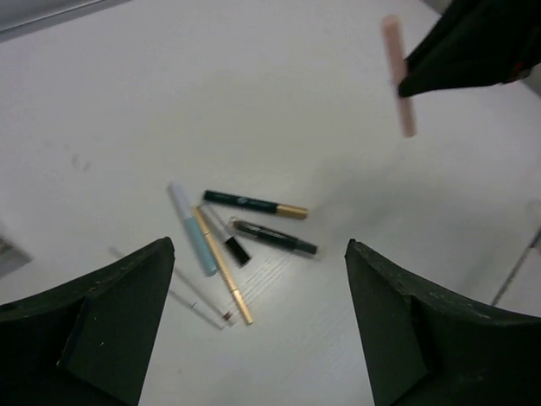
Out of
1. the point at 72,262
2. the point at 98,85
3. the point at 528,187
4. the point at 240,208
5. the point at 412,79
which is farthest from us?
the point at 528,187

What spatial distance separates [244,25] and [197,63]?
0.415 feet

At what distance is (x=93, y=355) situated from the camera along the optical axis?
8.6 cm

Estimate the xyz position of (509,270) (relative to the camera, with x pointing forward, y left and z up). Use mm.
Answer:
(467, -336, -95)

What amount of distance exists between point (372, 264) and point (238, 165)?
0.360 m

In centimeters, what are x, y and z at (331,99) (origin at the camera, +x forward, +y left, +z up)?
(54.2, -9.8, 16.6)

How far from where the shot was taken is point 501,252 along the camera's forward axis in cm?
47.7

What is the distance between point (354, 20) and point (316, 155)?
1.116ft

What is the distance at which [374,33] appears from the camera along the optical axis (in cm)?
64.2

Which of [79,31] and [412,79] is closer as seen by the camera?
[412,79]

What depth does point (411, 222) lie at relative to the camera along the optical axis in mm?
469

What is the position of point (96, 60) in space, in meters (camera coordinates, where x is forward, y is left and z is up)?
(0.486, 0.250, 0.204)

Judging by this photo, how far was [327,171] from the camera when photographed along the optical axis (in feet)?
1.573

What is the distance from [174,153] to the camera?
44.5cm

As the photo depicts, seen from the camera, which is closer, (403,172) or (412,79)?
(412,79)

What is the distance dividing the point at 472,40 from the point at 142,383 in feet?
0.962

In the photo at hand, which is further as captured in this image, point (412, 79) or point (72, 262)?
point (72, 262)

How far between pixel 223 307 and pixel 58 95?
35.4cm

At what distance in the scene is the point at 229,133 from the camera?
1.560 feet

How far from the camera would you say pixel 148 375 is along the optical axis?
1.089 feet

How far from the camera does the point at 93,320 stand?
8.6 centimetres

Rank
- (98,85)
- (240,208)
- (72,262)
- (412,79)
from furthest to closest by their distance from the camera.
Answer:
(98,85)
(240,208)
(72,262)
(412,79)

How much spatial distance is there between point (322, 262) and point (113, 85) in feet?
1.231
